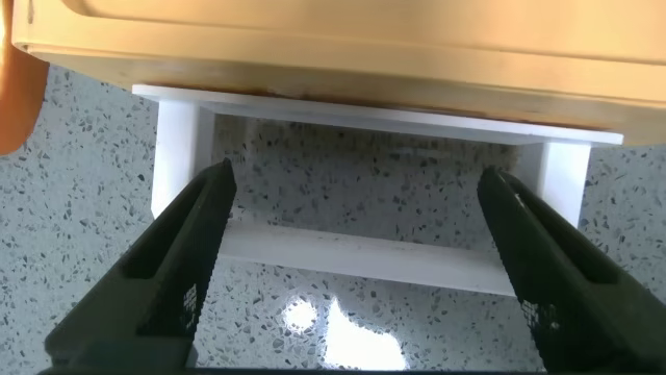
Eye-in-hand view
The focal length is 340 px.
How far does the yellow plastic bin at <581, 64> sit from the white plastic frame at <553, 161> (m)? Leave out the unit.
0.043
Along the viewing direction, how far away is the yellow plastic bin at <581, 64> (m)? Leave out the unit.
0.074
